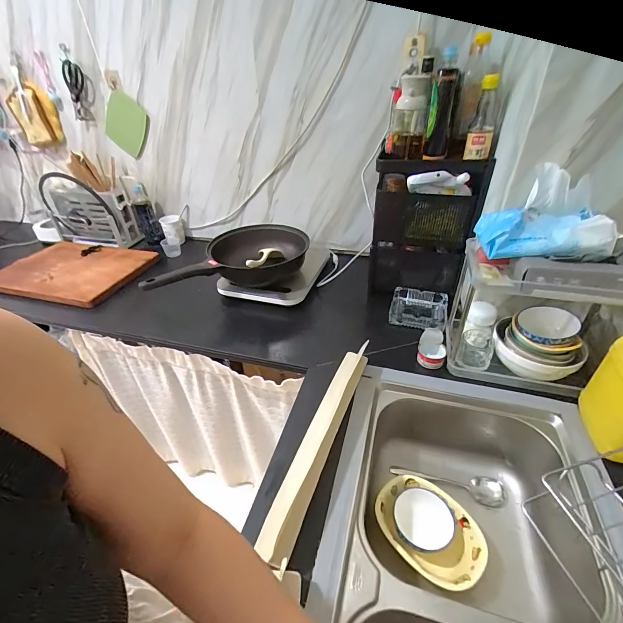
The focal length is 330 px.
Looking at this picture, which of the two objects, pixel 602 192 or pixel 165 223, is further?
pixel 165 223

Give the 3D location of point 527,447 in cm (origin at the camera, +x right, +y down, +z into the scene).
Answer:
(44.0, 27.7, 67.6)

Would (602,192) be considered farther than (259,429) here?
No

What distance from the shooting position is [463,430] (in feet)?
2.46

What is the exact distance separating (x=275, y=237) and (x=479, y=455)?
852mm

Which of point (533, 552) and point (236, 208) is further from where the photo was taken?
point (236, 208)

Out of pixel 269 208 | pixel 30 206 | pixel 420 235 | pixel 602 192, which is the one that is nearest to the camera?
pixel 602 192

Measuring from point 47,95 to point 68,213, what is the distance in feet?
1.28

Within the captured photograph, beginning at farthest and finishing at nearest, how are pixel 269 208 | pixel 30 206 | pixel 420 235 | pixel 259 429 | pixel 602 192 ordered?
pixel 30 206 → pixel 269 208 → pixel 259 429 → pixel 420 235 → pixel 602 192

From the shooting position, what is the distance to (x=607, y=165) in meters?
0.58

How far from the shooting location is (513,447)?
0.69 metres

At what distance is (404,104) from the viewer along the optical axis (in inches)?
30.18

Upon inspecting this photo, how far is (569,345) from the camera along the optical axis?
639mm

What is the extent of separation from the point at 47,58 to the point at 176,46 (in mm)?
435

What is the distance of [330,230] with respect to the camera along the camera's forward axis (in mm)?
1239

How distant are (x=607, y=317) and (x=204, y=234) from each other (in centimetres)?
127.2

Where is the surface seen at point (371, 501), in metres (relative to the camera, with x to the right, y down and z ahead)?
(0.119, 0.376, 0.654)

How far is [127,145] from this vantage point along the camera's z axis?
1.19 m

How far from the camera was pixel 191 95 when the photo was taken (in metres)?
1.11

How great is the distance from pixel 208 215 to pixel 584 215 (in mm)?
1166

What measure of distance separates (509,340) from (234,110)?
3.411 ft

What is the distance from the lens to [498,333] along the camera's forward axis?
776 millimetres

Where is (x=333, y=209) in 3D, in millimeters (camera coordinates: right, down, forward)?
(78, -355, 1159)
